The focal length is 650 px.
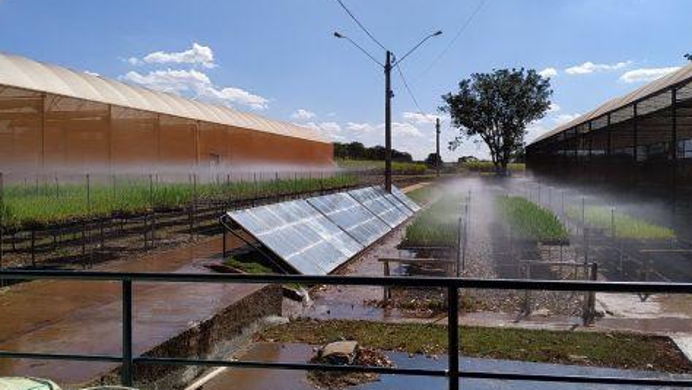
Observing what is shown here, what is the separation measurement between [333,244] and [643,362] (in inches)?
267

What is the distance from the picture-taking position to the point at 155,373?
16.3 ft

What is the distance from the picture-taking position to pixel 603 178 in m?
22.8

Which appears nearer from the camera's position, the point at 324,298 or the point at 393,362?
the point at 393,362

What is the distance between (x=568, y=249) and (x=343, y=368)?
12.6m

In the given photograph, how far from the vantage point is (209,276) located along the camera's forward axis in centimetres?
253

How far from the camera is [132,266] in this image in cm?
990

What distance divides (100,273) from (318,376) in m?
3.27

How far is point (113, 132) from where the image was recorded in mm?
19369

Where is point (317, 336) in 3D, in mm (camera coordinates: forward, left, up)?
(6982, 303, -1519)

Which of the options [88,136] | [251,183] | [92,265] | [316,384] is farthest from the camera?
[251,183]

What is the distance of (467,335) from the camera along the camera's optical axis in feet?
22.3

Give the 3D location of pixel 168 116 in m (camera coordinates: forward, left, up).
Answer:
(23.25, 6.33, 2.82)

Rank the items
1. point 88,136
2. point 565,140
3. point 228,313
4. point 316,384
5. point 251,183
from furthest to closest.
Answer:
point 565,140 → point 251,183 → point 88,136 → point 228,313 → point 316,384

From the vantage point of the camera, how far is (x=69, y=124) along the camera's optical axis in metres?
17.2

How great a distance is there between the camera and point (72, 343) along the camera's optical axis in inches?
212

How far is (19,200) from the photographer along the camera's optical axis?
12.2m

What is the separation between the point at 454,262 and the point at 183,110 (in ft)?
59.6

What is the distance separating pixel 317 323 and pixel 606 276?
590cm

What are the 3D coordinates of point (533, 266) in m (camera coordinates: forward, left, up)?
(11.12, -3.24, -1.24)

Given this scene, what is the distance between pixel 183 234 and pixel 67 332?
30.2ft

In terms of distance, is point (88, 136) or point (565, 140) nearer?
point (88, 136)

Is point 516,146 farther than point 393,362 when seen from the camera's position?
Yes
